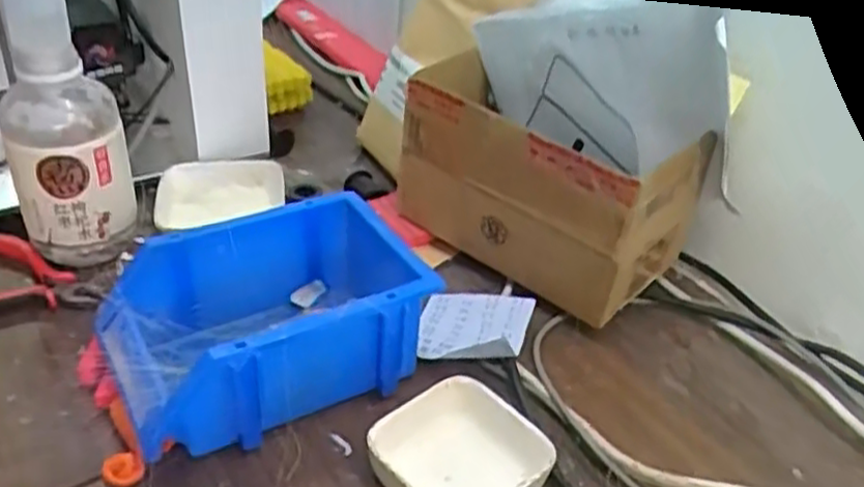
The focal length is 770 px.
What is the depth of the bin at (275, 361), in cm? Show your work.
Edge pixels: (121, 394), (438, 276)
Physical span ≈ 21.3 cm
Span in the image = √((438 - 121)² + (394 - 276)²) = 338 px
Depth = focal length × physical span / span in the image = 770 × 21.3 / 338 = 48.5 cm
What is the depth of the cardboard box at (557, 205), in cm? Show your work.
Edge pixels: (401, 145), (684, 244)
Physical span ≈ 22.4 cm
Span in the image = √((684 - 401)² + (244 - 145)²) = 300 px
Depth = focal length × physical span / span in the image = 770 × 22.4 / 300 = 57.5 cm
